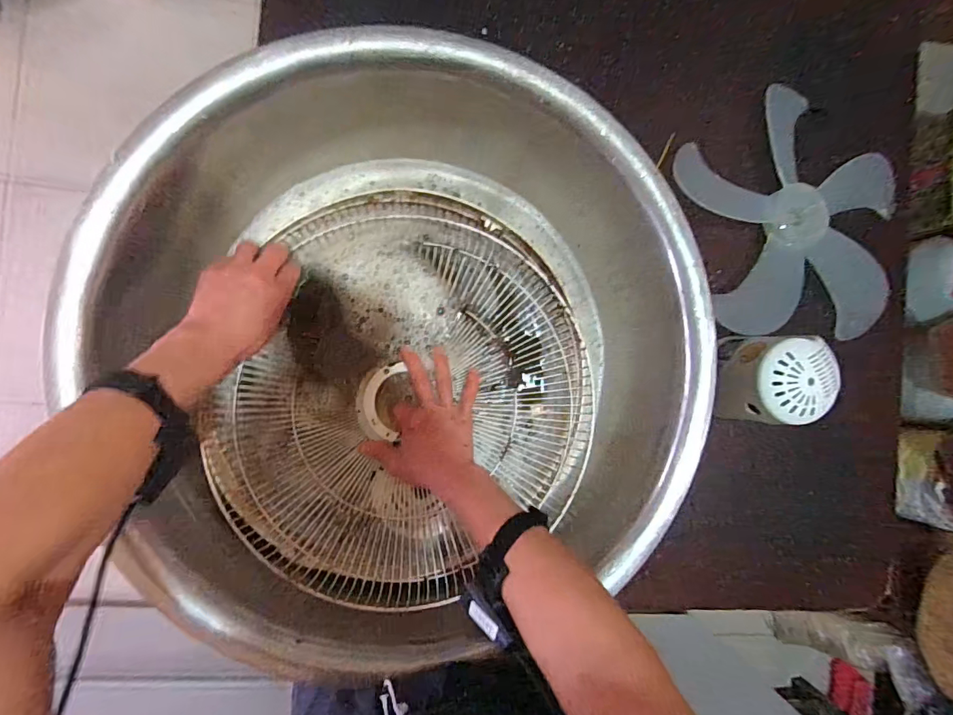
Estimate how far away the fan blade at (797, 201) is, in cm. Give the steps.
Edges: (771, 84), (770, 334)
True size ≈ 36.1 cm
Apparent size = √((771 - 770)² + (334 - 84)²) = 250 px
Focal length ≈ 460 px
Depth = focal length × true size / apparent size = 460 × 36.1 / 250 = 66.4 cm
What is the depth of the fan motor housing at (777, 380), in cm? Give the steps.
Edges: (717, 380), (841, 380)
True size ≈ 16.0 cm
Apparent size = 841 - 717 = 124 px
Depth = focal length × true size / apparent size = 460 × 16.0 / 124 = 59.4 cm
